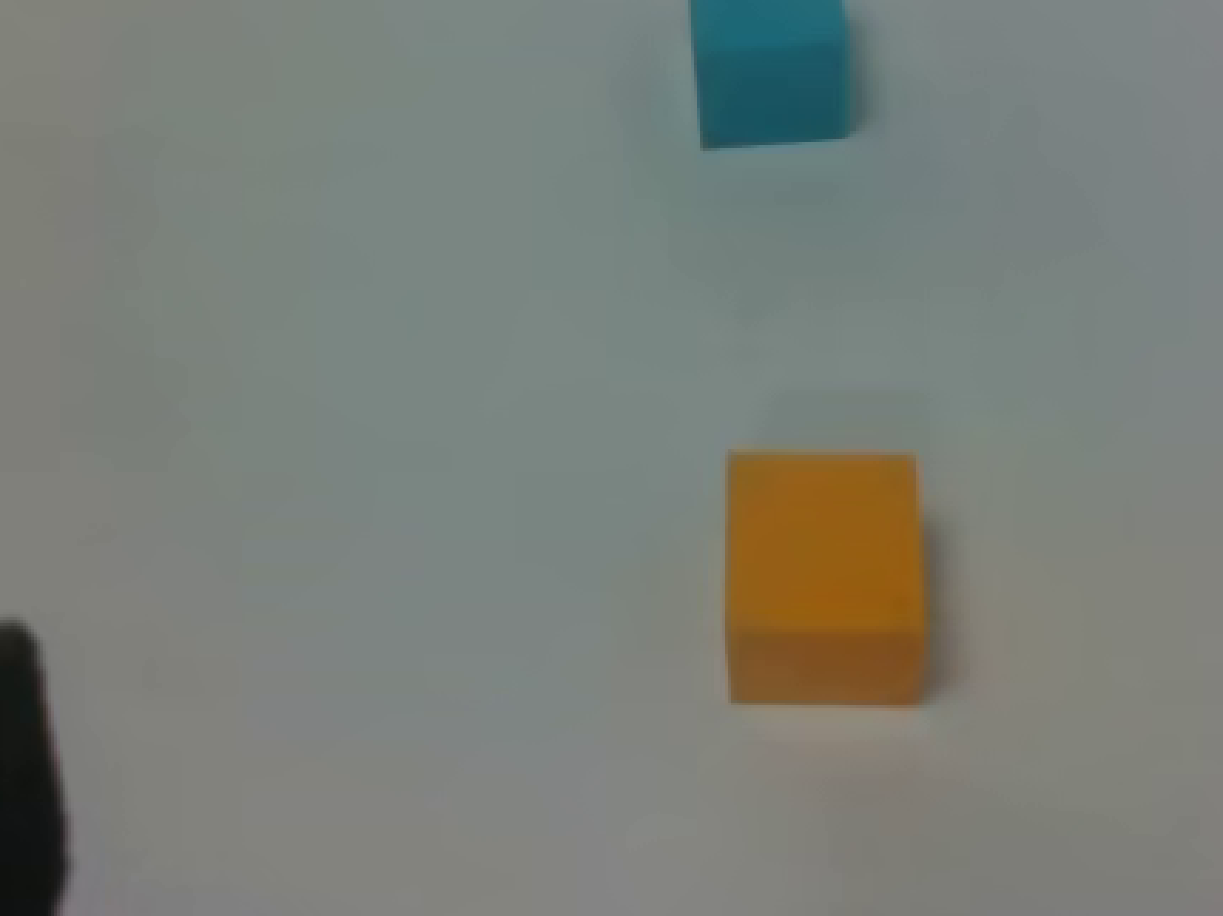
[request] If a loop walks image rows from top to bottom, which of the blue block at pixel [766, 9] or the orange cube at pixel [823, 527] does it hit last?
a: the blue block
b: the orange cube
[reply] b: the orange cube
[request] If objects in the photo were listed from top to bottom, which of the orange cube at pixel [823, 527] or the blue block at pixel [766, 9] would come later?
a: the orange cube
b: the blue block
[reply] a: the orange cube
